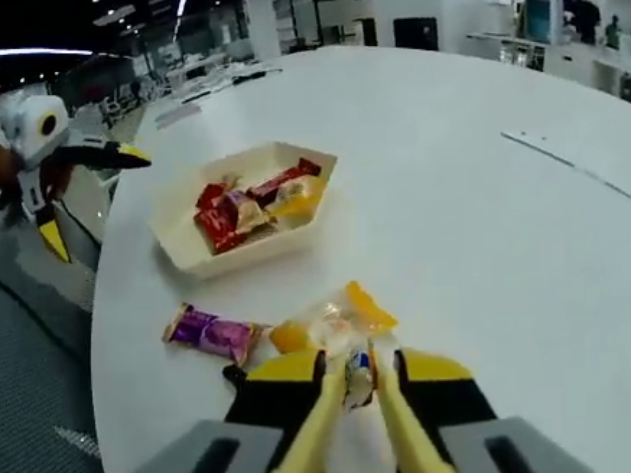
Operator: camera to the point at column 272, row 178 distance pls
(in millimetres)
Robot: 342 mm.
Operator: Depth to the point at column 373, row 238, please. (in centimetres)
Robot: 26.3 cm.
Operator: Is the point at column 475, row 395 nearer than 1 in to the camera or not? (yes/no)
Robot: No.
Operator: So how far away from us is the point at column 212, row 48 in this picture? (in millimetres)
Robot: 5255 mm.
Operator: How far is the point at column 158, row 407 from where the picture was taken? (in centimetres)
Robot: 17.4 cm.
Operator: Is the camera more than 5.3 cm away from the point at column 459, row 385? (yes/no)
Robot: Yes.
